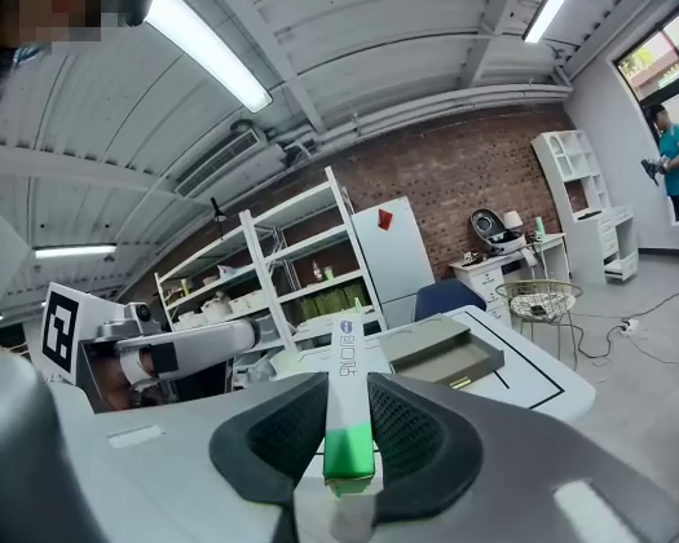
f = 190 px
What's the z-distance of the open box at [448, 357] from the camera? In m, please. 0.4
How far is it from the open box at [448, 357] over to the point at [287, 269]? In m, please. 2.3
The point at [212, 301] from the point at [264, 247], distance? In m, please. 1.0
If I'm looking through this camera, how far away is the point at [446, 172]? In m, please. 2.0
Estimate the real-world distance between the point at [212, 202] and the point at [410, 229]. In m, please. 2.2
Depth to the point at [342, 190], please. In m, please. 2.1
